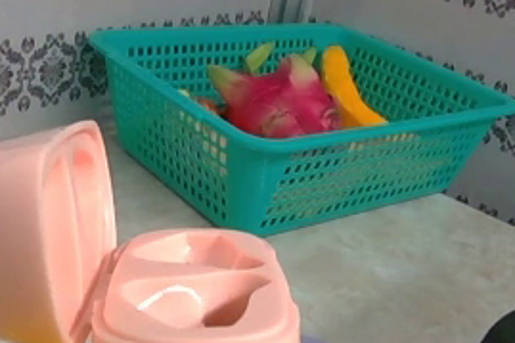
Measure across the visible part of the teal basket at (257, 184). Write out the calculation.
Physical size ≈ 34.2 cm
Opposite edges: (119, 134), (492, 122)
Size in pixels = √((492 - 119)² + (134 - 122)²) = 373 px
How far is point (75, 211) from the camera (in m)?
0.09
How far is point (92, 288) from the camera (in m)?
0.09
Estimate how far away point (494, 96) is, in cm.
73.0
